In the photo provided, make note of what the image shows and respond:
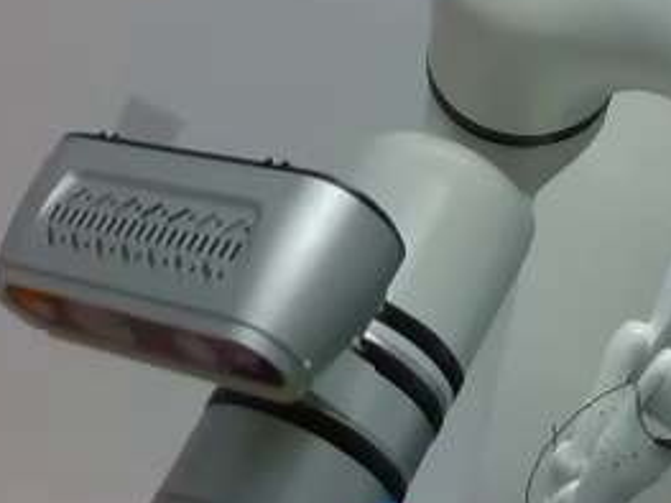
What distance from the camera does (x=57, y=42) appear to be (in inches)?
31.61

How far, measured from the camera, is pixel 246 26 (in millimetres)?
794

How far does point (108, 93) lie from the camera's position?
80.3 centimetres

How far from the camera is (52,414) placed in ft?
2.676

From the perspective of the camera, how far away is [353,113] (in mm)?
792

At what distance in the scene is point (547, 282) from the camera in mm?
2545

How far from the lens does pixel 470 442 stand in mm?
796

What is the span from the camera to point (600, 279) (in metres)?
2.526

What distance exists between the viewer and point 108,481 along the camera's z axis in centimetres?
81.5
